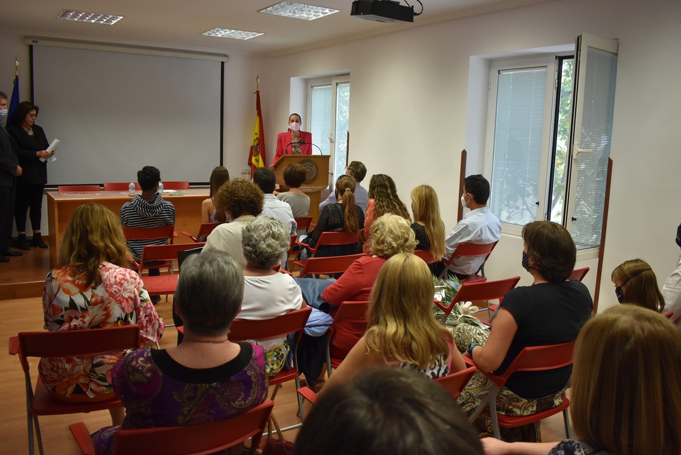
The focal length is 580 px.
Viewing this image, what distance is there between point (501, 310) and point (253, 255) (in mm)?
1170

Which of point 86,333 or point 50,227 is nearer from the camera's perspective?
point 86,333

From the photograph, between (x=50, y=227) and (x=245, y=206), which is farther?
(x=50, y=227)

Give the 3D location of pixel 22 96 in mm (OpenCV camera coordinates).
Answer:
(-4777, -1964, 8804)

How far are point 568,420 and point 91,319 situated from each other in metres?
2.47

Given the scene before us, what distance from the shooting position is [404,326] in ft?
6.91

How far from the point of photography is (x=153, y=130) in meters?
9.94

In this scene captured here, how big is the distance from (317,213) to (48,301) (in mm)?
5472

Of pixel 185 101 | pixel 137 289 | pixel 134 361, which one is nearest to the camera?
pixel 134 361

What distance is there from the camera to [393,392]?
26.9 inches

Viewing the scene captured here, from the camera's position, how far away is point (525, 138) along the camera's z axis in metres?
6.41

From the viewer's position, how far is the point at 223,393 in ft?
5.71

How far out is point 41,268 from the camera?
6.26 m

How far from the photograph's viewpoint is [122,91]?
956 cm

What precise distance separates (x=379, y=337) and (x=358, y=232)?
303 centimetres

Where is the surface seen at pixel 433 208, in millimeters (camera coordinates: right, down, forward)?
(716, -145, 4441)

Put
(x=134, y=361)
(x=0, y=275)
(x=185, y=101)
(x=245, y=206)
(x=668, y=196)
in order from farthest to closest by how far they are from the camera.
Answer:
(x=185, y=101)
(x=0, y=275)
(x=668, y=196)
(x=245, y=206)
(x=134, y=361)

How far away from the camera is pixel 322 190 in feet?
29.5

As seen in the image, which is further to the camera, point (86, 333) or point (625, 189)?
point (625, 189)

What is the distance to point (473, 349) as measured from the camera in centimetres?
259

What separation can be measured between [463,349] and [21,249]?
6389 mm

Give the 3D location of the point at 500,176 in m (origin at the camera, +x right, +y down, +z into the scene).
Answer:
(1.90, -0.60, 6.81)

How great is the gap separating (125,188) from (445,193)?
403 cm
